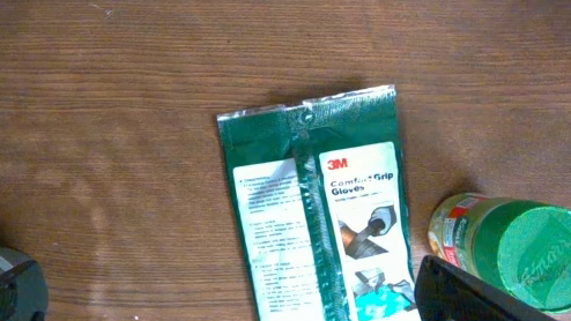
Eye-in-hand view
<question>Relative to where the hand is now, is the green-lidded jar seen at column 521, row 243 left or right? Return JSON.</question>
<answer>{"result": "right"}</answer>
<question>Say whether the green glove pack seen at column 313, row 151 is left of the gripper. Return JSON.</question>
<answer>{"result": false}</answer>
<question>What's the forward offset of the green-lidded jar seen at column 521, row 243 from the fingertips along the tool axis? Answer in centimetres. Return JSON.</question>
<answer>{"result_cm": 10.8}</answer>
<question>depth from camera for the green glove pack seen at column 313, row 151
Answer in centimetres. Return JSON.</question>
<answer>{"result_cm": 29.9}</answer>
